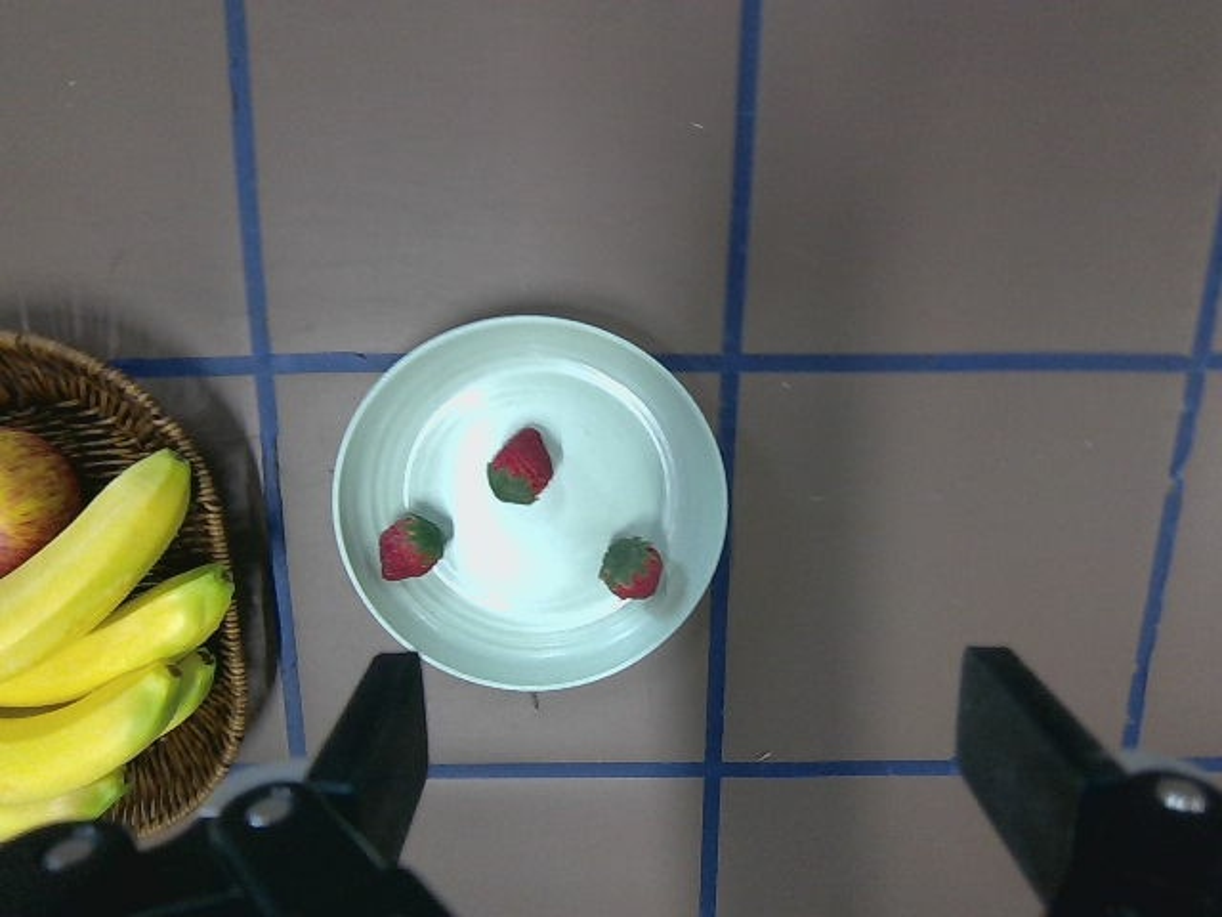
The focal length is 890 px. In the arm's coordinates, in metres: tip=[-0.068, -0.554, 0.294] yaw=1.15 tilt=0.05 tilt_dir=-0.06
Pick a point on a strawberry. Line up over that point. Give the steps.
Strawberry: at (520, 469)
Spot straight below the gripper: (651, 386)
Offset right in the picture ~ -0.065 m
Offset up in the picture ~ -0.037 m
Picture right, in the arm's axes = (cos(yaw), sin(yaw)) = (cos(1.15), sin(1.15)) = (0.408, 0.913)
Picture up, in the arm's axes = (-sin(yaw), cos(yaw)) = (-0.913, 0.408)
Move = offset right * picture right + offset up * picture up = -0.065 * (0.408, 0.913) + (-0.037) * (-0.913, 0.408) = (0.007, -0.074) m
Goal = tip + move = (-0.068, -0.554) + (0.007, -0.074) = (-0.061, -0.628) m
Distance to move = sqrt(0.007**2 + (-0.074)**2) = 0.074 m
Lined up already (within 0.02 m)? 0.074 >= 0.02, so no
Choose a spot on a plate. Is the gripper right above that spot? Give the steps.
Plate: at (516, 612)
Spot straight below the gripper: (651, 386)
Offset right in the picture ~ -0.074 m
Offset up in the picture ~ -0.123 m
Picture right, in the arm's axes = (cos(yaw), sin(yaw)) = (cos(1.15), sin(1.15)) = (0.408, 0.913)
Picture up, in the arm's axes = (-sin(yaw), cos(yaw)) = (-0.913, 0.408)
Move = offset right * picture right + offset up * picture up = -0.074 * (0.408, 0.913) + (-0.123) * (-0.913, 0.408) = (0.082, -0.118) m
Goal = tip + move = (-0.068, -0.554) + (0.082, -0.118) = (0.014, -0.672) m
Distance to move = sqrt(0.082**2 + (-0.118)**2) = 0.144 m
Lined up (within 0.02 m)? 0.144 >= 0.02, so no
